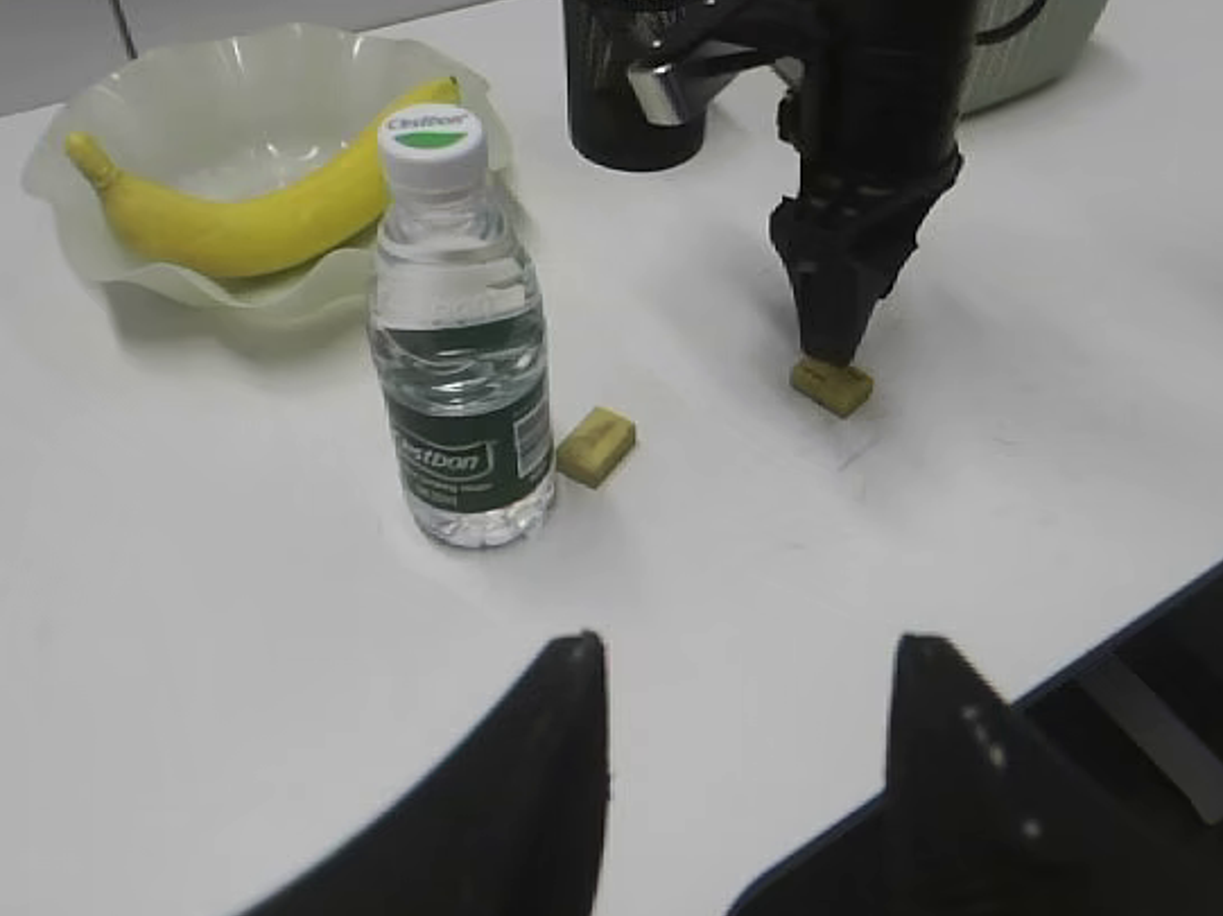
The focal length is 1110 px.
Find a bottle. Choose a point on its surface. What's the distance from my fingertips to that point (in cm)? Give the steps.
Where the fingertips would meet: pixel (747, 742), depth ≈ 12.0 cm
Bottle: pixel (460, 344), depth ≈ 35.9 cm
Forward = object depth - fingertip depth = 35.9 - 12.0 = 23.9 cm
Right of the fingertips ≈ -8.7 cm
Down from the fingertips ≈ -5.8 cm
Straight-line distance = √(forward² + right² + down²) = √(23.9² + (-8.7)² + (-5.8)²) = 26.1 cm
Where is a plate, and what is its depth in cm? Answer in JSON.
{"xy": [168, 286], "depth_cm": 48.0}
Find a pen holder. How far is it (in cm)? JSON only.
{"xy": [597, 105], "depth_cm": 59.4}
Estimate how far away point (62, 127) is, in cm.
51.9
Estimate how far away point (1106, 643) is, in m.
0.423
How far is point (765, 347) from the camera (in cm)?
52.3
